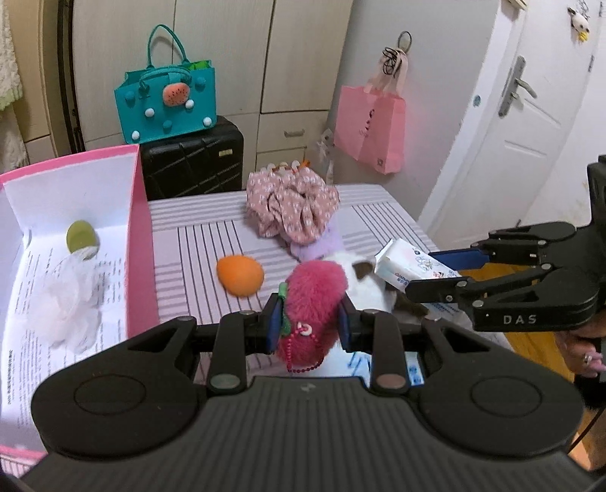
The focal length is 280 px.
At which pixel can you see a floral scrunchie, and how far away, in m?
(292, 208), 0.298 m

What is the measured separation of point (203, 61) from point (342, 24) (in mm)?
602

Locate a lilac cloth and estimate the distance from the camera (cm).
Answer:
(322,242), 31.1 cm

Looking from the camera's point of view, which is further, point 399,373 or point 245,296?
point 245,296

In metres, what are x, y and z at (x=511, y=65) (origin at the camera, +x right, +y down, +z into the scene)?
(0.620, -0.504, 0.561)

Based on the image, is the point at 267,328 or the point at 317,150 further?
the point at 317,150

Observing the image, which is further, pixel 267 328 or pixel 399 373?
pixel 267 328

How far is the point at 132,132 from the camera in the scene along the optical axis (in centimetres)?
67.2

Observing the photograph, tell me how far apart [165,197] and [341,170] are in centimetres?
74.3

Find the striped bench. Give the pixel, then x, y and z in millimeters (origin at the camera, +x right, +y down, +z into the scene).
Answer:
(197, 242), at (-127, 11, 316)

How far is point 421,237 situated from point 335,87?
998mm

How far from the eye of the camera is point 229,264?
0.858 ft

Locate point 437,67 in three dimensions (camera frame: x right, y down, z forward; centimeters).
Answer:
(40.0, -50.4, 68.2)

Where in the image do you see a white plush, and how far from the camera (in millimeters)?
(364,280), 231 millimeters

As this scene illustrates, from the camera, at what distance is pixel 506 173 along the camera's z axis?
91.8 centimetres

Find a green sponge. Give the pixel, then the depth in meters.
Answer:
(81, 237), 0.243 meters

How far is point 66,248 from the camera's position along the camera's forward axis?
253 mm

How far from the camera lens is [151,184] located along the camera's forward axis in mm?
770

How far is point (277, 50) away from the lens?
2.949 ft

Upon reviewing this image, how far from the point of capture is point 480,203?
3.241 feet

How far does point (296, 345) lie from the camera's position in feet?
0.43

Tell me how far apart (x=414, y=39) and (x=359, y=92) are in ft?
0.95

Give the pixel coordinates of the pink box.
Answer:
(138, 242)
